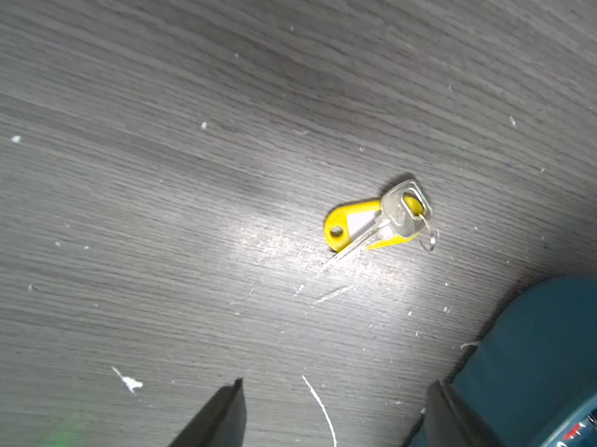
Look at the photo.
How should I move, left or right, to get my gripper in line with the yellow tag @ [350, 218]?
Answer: Confirmed: right.
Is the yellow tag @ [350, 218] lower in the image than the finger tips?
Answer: No.
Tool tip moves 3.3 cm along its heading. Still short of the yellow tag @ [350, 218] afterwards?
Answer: Yes
